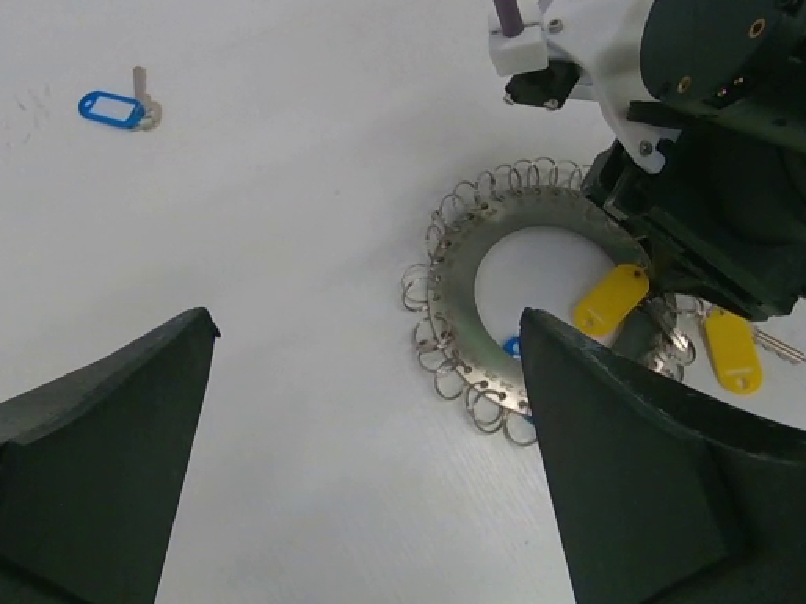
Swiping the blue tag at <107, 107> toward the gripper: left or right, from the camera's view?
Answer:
right
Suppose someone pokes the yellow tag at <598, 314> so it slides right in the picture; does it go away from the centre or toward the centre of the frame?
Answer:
away from the centre
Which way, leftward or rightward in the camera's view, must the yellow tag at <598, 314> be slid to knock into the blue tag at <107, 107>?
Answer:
leftward
